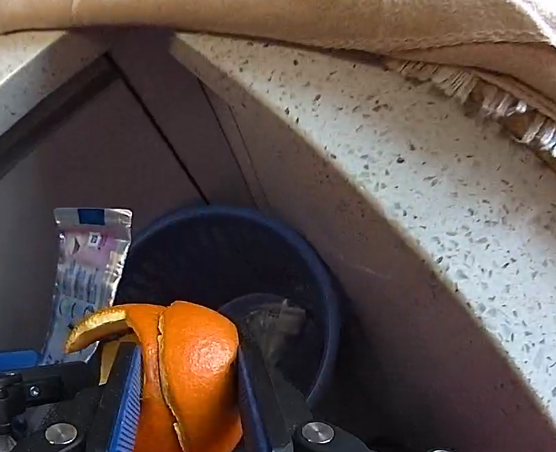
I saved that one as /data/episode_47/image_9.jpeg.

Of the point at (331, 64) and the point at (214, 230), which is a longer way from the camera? The more distant is the point at (214, 230).
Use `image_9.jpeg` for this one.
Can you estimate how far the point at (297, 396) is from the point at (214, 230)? Roughly 320 millimetres in a straight line.
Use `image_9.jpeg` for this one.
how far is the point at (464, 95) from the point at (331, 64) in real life The distance is about 48 millimetres.
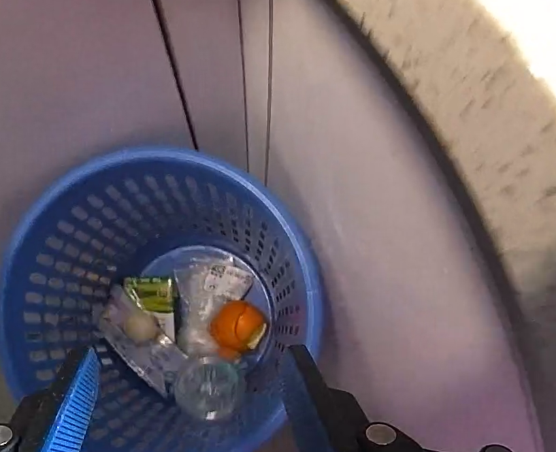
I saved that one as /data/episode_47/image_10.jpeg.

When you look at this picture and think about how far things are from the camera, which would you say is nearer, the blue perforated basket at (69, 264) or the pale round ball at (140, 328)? The blue perforated basket is closer.
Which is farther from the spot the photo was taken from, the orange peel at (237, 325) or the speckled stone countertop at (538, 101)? The orange peel, by depth.
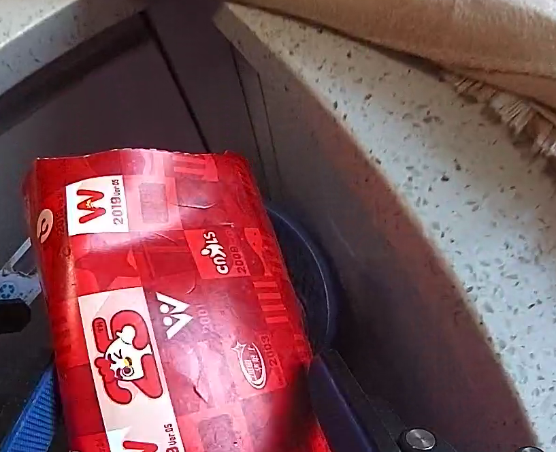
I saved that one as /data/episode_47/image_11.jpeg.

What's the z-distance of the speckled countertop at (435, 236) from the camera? Maybe 122 millimetres.
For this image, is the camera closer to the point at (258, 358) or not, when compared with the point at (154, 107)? yes
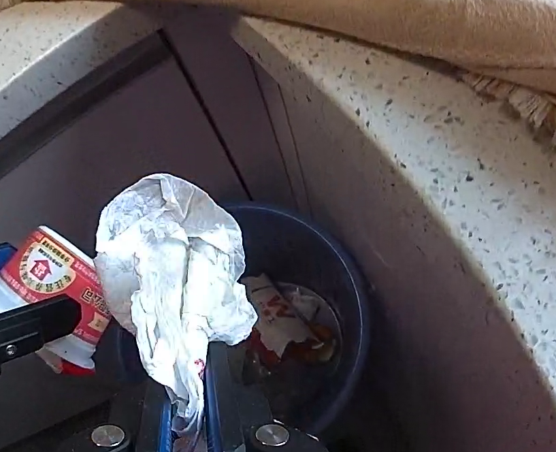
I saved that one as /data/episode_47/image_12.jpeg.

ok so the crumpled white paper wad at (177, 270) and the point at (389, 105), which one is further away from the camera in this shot The point at (389, 105) is more distant.
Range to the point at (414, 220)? It's roughly 141 millimetres from the lens.
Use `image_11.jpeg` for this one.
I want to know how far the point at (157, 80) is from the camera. The point at (157, 80) sits about 296 millimetres away.
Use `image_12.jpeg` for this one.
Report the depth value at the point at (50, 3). I'd say 227 millimetres.
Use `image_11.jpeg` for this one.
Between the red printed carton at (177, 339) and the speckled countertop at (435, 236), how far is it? Best guess: 80 millimetres.
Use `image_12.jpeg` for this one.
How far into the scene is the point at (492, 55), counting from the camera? It's roughly 116 millimetres from the lens.
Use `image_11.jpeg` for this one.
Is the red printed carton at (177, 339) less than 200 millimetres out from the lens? yes
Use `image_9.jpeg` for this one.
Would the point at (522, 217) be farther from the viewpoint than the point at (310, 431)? yes
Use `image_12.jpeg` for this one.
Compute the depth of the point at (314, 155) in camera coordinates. Somewhere near 312 millimetres.
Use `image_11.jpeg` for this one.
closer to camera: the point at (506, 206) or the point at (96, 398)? Closer: the point at (96, 398)
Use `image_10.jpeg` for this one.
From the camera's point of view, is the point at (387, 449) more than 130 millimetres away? no
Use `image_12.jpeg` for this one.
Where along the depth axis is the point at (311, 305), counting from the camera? I'd estimate 532 millimetres.
